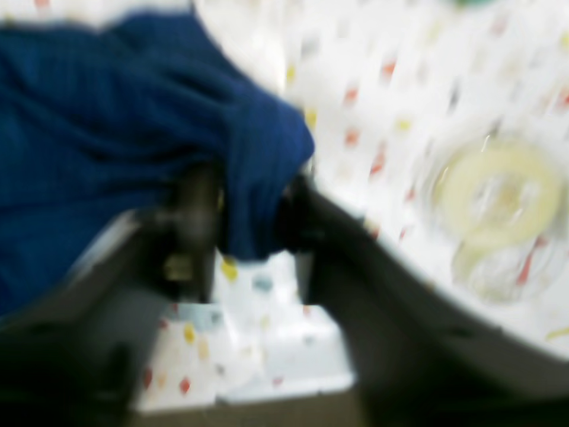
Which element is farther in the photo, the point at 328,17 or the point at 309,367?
the point at 309,367

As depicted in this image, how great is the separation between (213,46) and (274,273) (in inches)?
5.49

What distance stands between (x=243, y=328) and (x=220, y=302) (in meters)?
0.024

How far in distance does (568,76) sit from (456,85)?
6.0cm

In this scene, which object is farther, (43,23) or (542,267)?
(542,267)

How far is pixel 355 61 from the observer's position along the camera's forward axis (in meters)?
0.187

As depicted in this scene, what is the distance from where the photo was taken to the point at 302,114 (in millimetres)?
190

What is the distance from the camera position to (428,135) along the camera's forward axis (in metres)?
0.196

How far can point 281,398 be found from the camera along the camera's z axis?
22.3 centimetres

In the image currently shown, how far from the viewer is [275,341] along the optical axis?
21.7 centimetres

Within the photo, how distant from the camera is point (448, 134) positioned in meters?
0.196

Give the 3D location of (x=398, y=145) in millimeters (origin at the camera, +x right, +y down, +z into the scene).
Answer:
(65, -39, 196)

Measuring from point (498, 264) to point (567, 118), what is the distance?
3.52 inches

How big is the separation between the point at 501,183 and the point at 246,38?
0.158 m

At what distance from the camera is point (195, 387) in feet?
0.713

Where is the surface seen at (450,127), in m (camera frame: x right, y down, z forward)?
(0.093, -0.049, 0.196)

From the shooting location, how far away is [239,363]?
21.8 cm

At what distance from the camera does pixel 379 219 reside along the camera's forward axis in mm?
205

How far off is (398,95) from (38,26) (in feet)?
0.670

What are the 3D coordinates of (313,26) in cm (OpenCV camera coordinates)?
(1.6, -10.3, 18.2)

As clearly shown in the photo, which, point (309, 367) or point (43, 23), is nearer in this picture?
point (43, 23)
